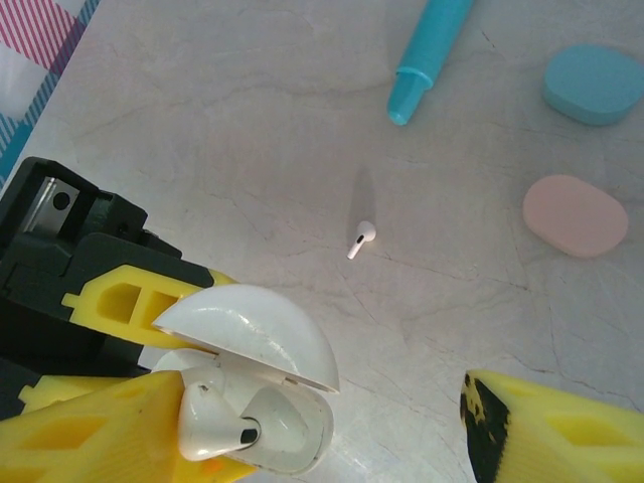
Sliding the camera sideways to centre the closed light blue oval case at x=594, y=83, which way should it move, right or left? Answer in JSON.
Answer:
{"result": "right"}
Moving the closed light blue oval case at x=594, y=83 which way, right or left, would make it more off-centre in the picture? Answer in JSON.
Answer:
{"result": "right"}
